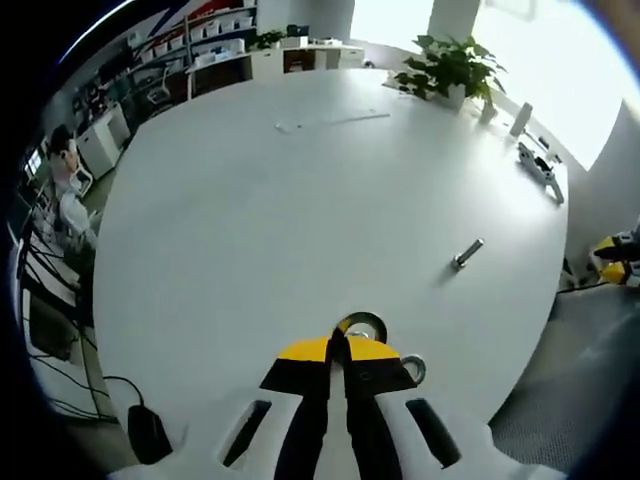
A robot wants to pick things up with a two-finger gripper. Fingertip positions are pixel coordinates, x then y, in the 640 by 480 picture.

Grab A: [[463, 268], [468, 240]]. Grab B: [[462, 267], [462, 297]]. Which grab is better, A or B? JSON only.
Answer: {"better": "A", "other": "misses"}

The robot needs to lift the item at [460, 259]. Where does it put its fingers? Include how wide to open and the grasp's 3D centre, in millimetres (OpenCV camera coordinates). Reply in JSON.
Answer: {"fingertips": [[467, 242], [468, 268]], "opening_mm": 38, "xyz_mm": [161, 13, 217]}

